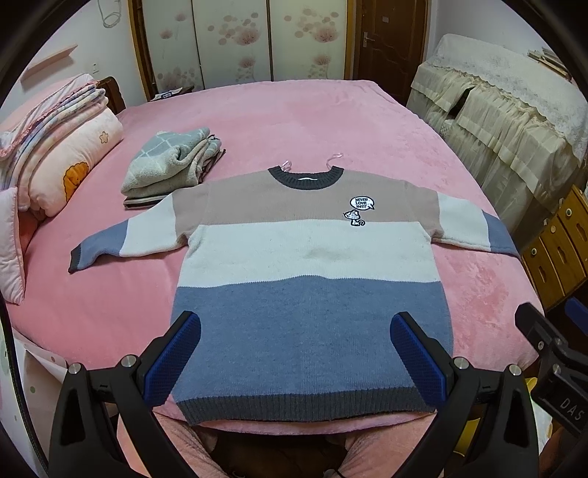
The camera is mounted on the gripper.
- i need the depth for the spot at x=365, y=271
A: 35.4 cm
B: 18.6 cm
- A
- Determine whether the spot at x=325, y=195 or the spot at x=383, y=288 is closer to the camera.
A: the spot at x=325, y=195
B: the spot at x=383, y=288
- B
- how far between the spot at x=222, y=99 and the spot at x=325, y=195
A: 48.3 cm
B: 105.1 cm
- B
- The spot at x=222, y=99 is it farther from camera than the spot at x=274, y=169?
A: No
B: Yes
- B
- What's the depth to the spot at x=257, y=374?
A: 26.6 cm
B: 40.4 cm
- A
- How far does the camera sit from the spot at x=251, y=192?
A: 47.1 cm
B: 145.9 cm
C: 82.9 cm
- A
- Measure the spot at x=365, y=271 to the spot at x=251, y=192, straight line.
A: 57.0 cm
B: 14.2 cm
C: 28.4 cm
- C
